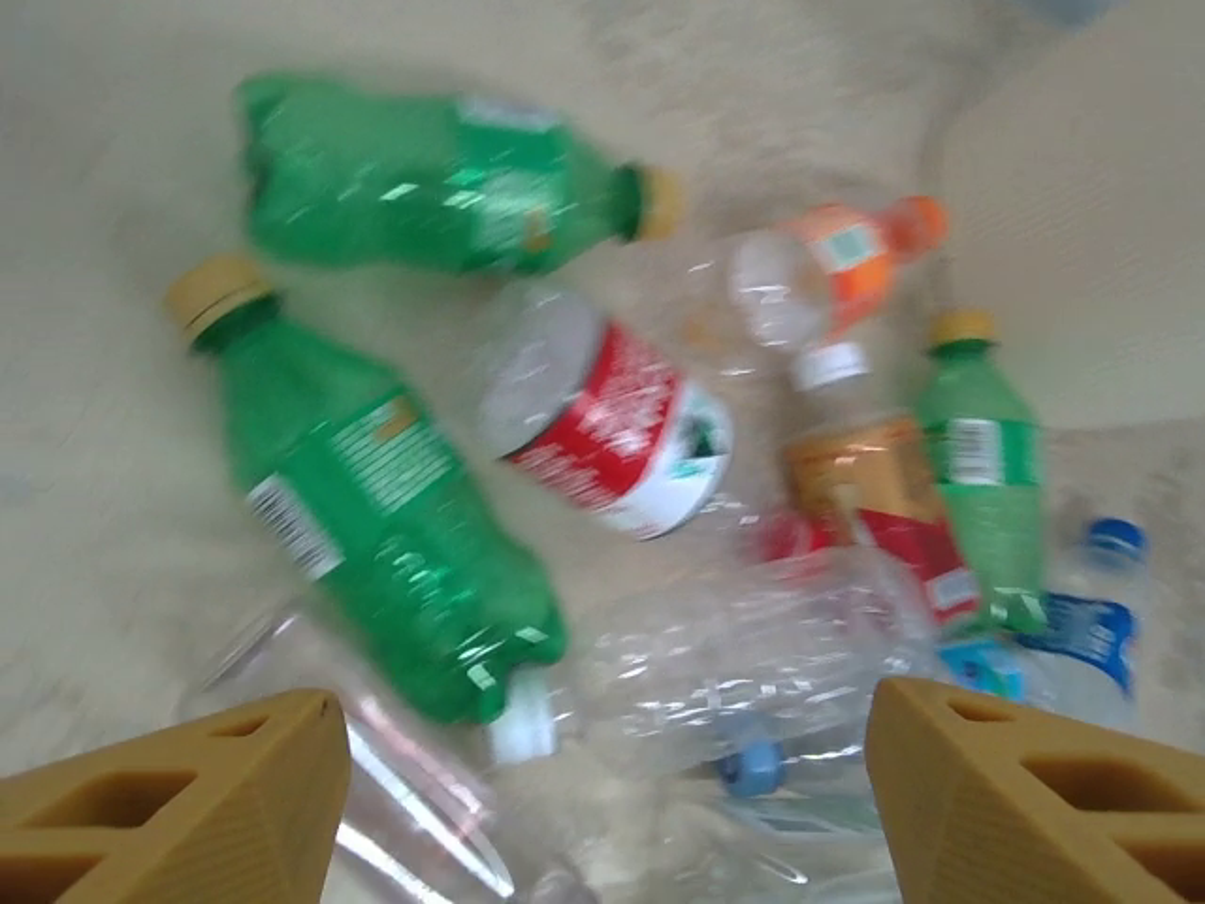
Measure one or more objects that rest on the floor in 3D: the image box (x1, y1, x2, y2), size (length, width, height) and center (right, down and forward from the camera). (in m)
- green plastic bottle: [168, 256, 567, 723]; [0.155, 0.053, 0.061]; [-0.079, 0.013, 0.232] m
- green plastic bottle: [237, 73, 682, 273]; [0.155, 0.054, 0.061]; [-0.046, -0.088, 0.267] m

